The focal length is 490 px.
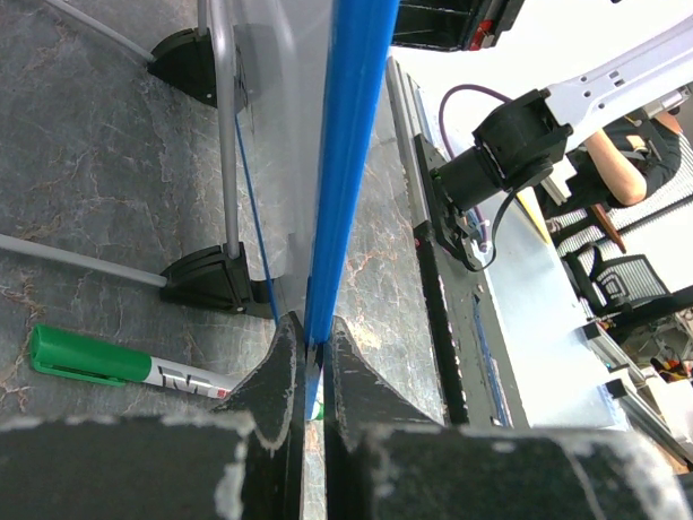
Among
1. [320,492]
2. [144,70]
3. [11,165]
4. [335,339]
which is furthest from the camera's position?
[144,70]

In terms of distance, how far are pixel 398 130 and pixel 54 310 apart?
1.804 ft

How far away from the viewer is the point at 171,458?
0.031 meters

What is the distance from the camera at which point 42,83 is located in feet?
0.712

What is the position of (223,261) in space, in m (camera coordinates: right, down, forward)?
(-0.053, 0.001, 0.207)

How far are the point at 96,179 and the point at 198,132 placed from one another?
0.089 meters

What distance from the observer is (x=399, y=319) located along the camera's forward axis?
0.377 m

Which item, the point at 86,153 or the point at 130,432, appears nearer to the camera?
the point at 130,432

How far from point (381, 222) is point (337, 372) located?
1.149ft

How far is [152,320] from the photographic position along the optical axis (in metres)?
0.203

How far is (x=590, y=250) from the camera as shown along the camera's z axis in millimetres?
3895

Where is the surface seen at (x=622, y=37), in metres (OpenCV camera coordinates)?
(0.443, -0.357, 0.803)

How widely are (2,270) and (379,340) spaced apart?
0.230 meters

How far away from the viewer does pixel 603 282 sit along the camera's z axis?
12.273 ft

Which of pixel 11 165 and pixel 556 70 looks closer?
pixel 11 165

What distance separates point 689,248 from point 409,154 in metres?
4.315

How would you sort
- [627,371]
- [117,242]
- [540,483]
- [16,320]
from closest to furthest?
[540,483], [16,320], [117,242], [627,371]

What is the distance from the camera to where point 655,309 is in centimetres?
371.7

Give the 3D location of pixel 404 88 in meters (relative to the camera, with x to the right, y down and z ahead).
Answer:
(0.088, -0.262, 0.754)

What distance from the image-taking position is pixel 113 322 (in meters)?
0.189

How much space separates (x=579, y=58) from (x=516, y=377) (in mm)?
590

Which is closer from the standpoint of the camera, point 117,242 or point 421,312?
point 117,242

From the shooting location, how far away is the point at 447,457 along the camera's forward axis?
0.105 feet
